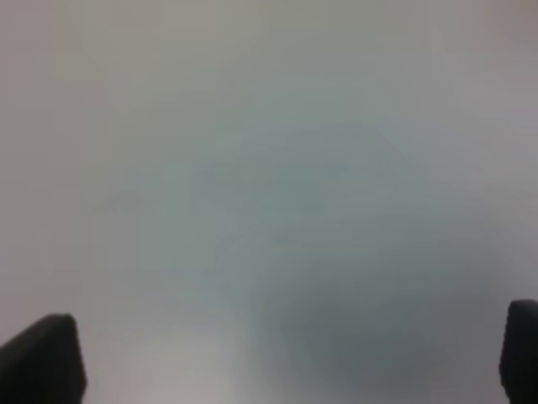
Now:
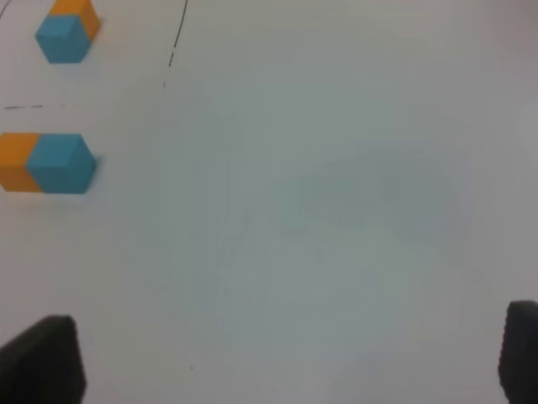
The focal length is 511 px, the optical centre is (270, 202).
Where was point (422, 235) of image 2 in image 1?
[349, 134]
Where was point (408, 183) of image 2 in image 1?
[334, 64]
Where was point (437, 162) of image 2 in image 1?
[368, 29]
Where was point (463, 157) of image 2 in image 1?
[399, 20]
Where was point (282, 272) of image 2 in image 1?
[191, 199]
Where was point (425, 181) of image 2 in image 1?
[354, 59]
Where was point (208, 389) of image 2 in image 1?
[124, 346]
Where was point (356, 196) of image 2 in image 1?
[273, 88]
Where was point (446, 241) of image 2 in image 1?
[376, 140]
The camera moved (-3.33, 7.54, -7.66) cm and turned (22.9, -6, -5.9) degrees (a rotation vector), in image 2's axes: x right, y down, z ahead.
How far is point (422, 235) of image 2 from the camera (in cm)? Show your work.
Same point in image 1: (349, 134)
Lens distortion: small
Corrected for the turn = (349, 134) rotated by (-22.9, 6, 5.9) degrees = (405, 355)
Parallax in y = 355 − 235 = 120 px
Pixels from centre = 355 − 202 = 153 px
Depth = (focal length × move down − pixels from centre × move ahead) ÷ parallax = (511 × 7.54 − 153 × (-7.66)) ÷ 120 = (3852.94 − (-1171.98)) ÷ 120 = 5024.92 ÷ 120 = 41.9 cm
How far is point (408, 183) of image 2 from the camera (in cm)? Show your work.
Same point in image 1: (334, 64)
Lens distortion: small
Corrected for the turn = (334, 64) rotated by (-22.9, 6, 5.9) degrees = (391, 281)
Parallax in y = 281 − 183 = 98 px
Pixels from centre = 281 − 202 = 79 px
Depth = (focal length × move down − pixels from centre × move ahead) ÷ parallax = (511 × 7.54 − 79 × (-7.66)) ÷ 98 = (3852.94 − (-605.14)) ÷ 98 = 4458.08 ÷ 98 = 45.5 cm
